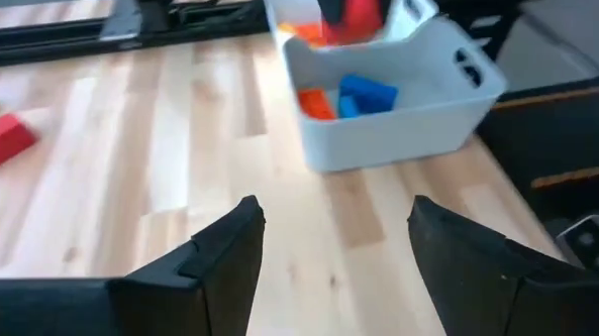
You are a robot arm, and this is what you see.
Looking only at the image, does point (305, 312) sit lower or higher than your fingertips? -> lower
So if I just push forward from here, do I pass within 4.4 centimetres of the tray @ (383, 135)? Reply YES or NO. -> NO
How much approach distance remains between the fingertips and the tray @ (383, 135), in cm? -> 19.6 centimetres
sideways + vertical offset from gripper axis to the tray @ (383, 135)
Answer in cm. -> right: 6.2 centimetres, then down: 2.9 centimetres
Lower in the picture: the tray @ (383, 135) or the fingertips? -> the fingertips
